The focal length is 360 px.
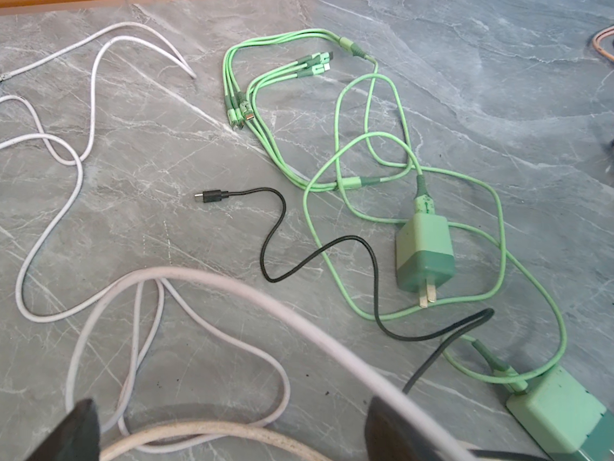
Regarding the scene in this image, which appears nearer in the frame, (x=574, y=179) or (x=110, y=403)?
(x=110, y=403)

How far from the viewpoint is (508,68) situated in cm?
46.0

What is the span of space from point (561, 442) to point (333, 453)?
13.8 cm

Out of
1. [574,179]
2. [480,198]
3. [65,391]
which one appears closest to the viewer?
[65,391]

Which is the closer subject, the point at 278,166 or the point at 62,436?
the point at 62,436

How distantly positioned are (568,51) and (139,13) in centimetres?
51.6

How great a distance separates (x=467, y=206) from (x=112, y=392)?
327 millimetres

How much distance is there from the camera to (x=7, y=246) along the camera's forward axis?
0.833 feet

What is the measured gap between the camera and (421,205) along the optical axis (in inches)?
12.19

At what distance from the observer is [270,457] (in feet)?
0.793

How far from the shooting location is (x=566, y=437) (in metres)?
0.264

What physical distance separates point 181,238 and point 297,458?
0.556ft

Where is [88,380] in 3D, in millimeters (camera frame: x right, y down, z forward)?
(-151, 98, 232)

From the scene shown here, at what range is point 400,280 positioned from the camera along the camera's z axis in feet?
1.006

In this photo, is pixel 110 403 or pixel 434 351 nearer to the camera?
pixel 110 403

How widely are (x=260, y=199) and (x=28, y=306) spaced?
20.1cm

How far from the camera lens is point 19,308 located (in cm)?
23.6

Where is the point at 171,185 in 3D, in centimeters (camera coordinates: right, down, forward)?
(-12.3, -3.8, 30.8)

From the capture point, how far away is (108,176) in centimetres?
29.8

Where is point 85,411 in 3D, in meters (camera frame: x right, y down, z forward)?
(-0.054, 0.041, 0.081)

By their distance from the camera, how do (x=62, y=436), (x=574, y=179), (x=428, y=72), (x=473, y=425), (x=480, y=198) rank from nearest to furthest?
(x=62, y=436) < (x=473, y=425) < (x=480, y=198) < (x=574, y=179) < (x=428, y=72)

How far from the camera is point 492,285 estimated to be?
33.2 centimetres

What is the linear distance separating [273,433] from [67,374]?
0.478 feet
